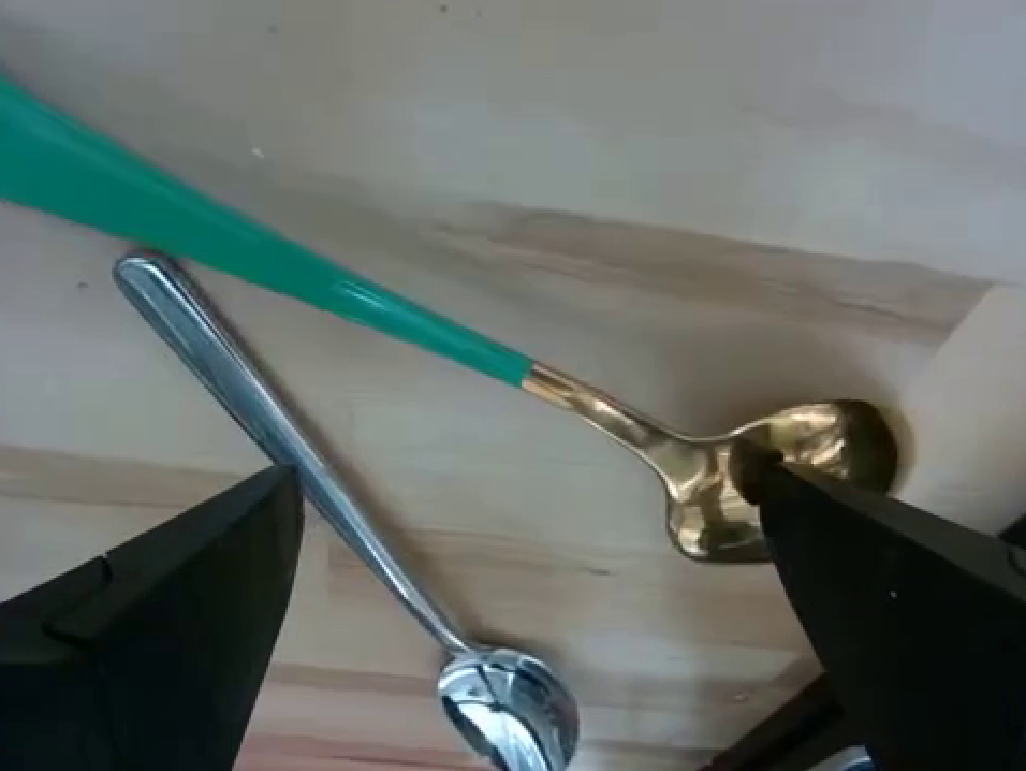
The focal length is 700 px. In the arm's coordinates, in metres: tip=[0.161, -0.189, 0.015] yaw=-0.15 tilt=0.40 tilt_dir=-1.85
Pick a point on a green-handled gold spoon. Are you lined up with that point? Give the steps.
Green-handled gold spoon: at (443, 333)
Going straight down, the gripper lands at: (549, 388)
Gap right in the image ≈ -0.018 m
Gap up in the image ≈ 0.014 m
Image right, in the arm's axes = (cos(yaw), sin(yaw)) = (cos(-0.15), sin(-0.15)) = (0.989, -0.149)
Image up, in the arm's axes = (-sin(yaw), cos(yaw)) = (0.149, 0.989)
Move = gap right * image right + gap up * image up = -0.018 * (0.989, -0.149) + 0.014 * (0.149, 0.989) = (-0.016, 0.017) m
New position = tip + move = (0.161, -0.189) + (-0.016, 0.017) = (0.145, -0.172) m
Length of the move = sqrt((-0.016)^2 + 0.017^2) = 0.023 m
Lined up (within 0.02 m)? 0.023 >= 0.02, so no
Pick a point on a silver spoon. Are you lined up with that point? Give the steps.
Silver spoon: at (331, 510)
Going straight down, the gripper lands at: (549, 388)
Gap right in the image ≈ -0.045 m
Gap up in the image ≈ -0.040 m
Image right, in the arm's axes = (cos(yaw), sin(yaw)) = (cos(-0.15), sin(-0.15)) = (0.989, -0.149)
Image up, in the arm's axes = (-sin(yaw), cos(yaw)) = (0.149, 0.989)
Move = gap right * image right + gap up * image up = -0.045 * (0.989, -0.149) + (-0.040) * (0.149, 0.989) = (-0.050, -0.033) m
New position = tip + move = (0.161, -0.189) + (-0.050, -0.033) = (0.111, -0.222) m
Length of the move = sqrt((-0.050)^2 + (-0.033)^2) = 0.060 m
Lined up (within 0.02 m)? 0.060 >= 0.02, so no
